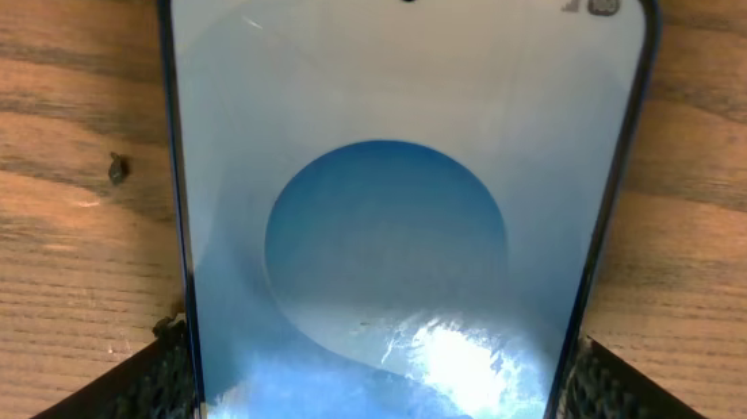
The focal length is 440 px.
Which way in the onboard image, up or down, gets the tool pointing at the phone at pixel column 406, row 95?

up

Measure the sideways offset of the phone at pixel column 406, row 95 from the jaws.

right: 0.4 centimetres

